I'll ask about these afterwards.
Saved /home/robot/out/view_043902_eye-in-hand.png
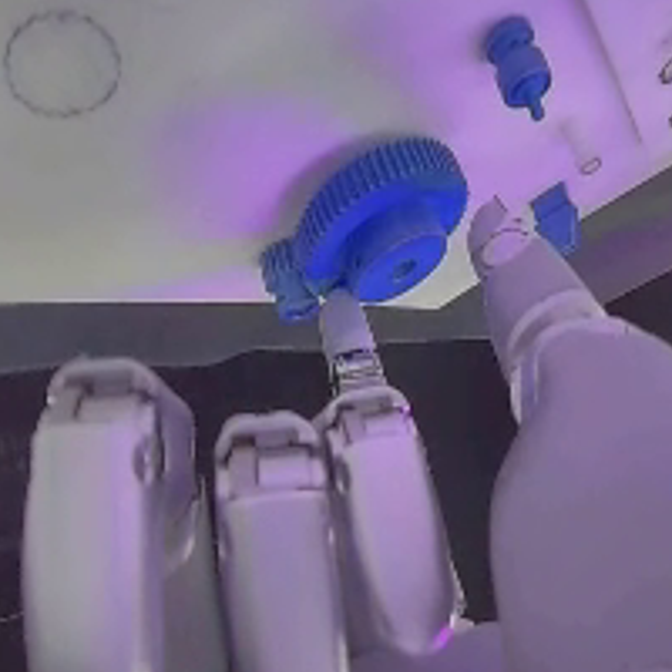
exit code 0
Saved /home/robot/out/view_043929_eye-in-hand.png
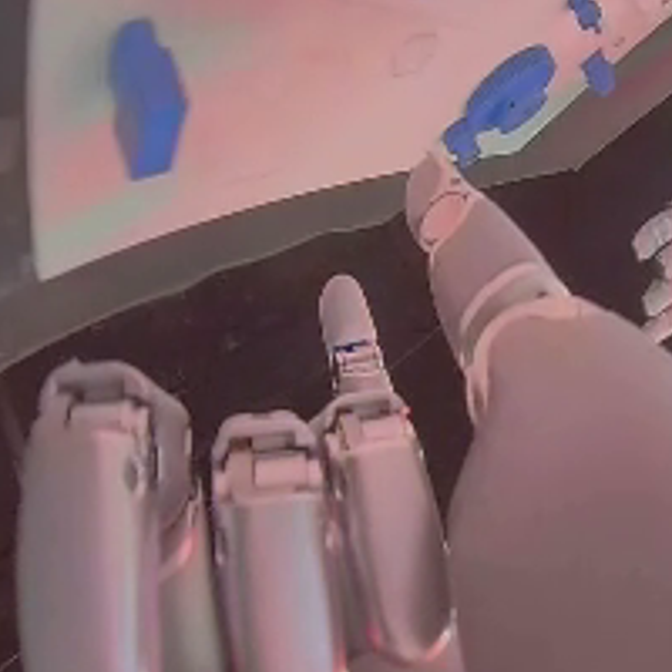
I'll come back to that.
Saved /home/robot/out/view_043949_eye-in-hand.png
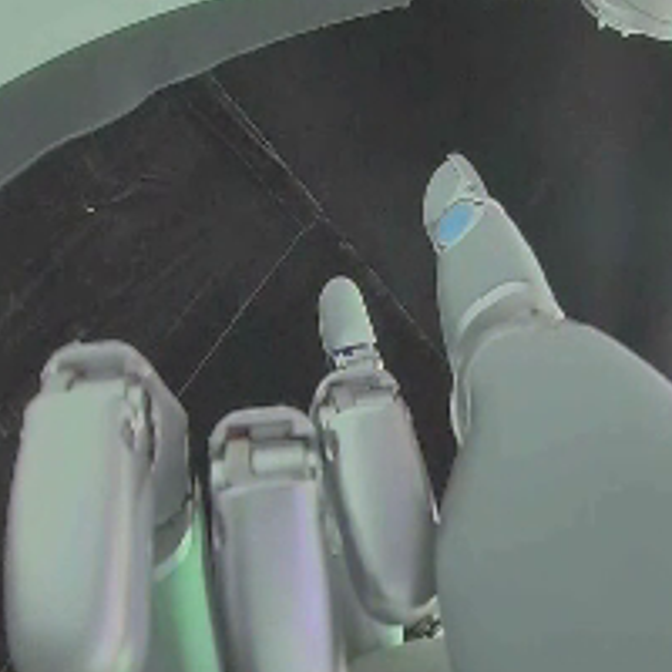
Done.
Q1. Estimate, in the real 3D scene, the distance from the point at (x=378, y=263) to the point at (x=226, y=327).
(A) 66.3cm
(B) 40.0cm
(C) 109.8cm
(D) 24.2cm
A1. B

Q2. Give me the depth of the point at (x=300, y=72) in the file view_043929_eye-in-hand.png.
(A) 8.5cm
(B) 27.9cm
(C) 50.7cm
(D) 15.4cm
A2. D

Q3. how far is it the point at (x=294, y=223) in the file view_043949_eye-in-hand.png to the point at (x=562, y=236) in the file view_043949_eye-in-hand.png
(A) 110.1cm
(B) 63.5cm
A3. B

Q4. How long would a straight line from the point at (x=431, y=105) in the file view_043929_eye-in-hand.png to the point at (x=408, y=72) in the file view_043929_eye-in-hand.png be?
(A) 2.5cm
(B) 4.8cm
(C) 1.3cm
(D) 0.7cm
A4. B

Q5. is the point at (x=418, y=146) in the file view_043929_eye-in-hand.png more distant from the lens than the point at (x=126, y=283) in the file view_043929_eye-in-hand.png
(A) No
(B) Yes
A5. B

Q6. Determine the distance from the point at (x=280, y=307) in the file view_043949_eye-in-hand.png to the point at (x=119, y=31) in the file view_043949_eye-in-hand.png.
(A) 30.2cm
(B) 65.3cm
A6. B

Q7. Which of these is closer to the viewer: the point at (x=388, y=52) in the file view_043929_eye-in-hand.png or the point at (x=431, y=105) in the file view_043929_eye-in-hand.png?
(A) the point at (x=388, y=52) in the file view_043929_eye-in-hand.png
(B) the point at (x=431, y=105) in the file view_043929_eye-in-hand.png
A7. A

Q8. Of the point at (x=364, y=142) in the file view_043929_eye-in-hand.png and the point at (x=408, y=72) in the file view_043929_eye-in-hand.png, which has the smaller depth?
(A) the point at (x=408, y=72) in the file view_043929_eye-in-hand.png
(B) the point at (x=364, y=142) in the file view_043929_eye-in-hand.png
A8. A

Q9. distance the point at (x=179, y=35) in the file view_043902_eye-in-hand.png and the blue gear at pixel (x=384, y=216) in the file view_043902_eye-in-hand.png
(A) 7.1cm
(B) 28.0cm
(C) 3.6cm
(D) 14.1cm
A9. A

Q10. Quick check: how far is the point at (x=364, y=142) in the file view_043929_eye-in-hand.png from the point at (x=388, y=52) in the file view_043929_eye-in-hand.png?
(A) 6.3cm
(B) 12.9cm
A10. A

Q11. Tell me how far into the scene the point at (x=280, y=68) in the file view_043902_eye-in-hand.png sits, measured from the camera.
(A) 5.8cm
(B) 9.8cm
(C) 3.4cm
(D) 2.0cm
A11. B

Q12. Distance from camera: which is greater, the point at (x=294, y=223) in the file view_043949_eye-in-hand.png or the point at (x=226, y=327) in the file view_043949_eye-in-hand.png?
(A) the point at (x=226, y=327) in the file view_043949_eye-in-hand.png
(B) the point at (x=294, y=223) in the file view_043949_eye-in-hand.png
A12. B

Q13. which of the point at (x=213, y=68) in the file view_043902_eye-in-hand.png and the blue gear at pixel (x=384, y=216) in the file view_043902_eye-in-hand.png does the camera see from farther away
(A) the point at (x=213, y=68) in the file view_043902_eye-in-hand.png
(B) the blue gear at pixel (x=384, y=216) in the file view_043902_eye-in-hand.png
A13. B

